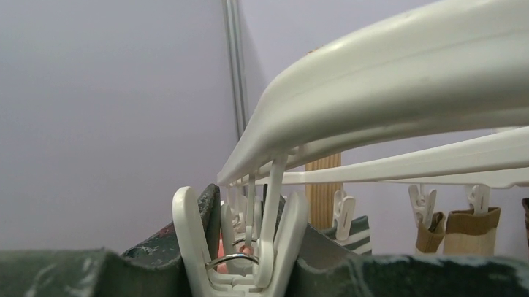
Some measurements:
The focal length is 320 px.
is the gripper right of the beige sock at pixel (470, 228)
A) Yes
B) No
B

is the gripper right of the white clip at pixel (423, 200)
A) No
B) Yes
A

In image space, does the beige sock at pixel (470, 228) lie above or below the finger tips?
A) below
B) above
A

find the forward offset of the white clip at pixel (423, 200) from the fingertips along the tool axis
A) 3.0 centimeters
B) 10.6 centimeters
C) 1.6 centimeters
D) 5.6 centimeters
B

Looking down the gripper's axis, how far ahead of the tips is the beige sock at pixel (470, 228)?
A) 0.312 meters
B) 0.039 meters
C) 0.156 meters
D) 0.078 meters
D

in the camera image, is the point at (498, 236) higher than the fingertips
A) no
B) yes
A

